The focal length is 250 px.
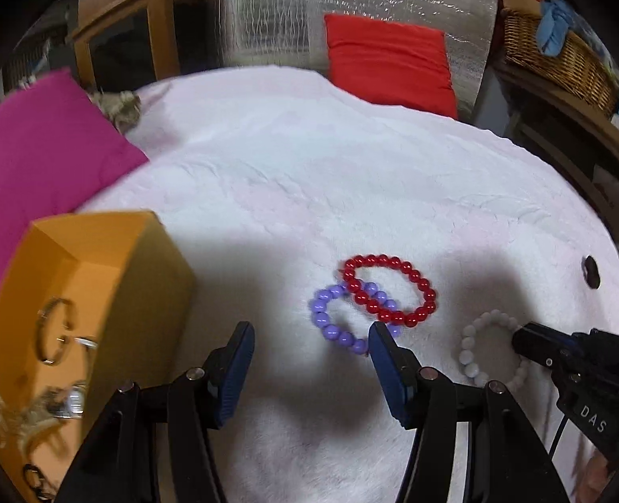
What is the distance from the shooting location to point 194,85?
37.6cm

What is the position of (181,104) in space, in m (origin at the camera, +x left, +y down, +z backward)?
(0.240, -0.282, -0.358)

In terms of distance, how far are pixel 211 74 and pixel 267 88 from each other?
170mm

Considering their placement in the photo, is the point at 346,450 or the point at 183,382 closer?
the point at 183,382

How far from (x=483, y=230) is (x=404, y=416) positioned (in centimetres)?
19.2

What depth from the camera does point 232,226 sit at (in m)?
0.189

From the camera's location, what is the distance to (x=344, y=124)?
33.3 centimetres

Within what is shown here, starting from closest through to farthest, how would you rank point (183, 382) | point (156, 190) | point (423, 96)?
point (183, 382) < point (156, 190) < point (423, 96)

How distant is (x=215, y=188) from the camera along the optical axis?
21.9cm

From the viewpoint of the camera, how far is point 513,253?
17.0cm

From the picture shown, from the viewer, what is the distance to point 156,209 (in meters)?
0.210

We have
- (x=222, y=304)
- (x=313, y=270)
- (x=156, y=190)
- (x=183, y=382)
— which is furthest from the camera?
(x=156, y=190)

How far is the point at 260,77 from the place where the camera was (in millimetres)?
396

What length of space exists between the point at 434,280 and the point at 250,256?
0.134m

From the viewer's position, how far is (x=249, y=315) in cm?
14.2

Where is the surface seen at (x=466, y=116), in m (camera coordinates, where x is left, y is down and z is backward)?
(-0.644, -0.569, -0.748)

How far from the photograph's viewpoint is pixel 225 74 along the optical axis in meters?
0.409

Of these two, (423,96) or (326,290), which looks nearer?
(326,290)

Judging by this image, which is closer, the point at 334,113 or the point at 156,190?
the point at 156,190

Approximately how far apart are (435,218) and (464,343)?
0.358ft

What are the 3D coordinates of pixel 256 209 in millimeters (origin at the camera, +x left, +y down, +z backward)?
(44, -35, -200)

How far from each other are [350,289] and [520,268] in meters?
0.164
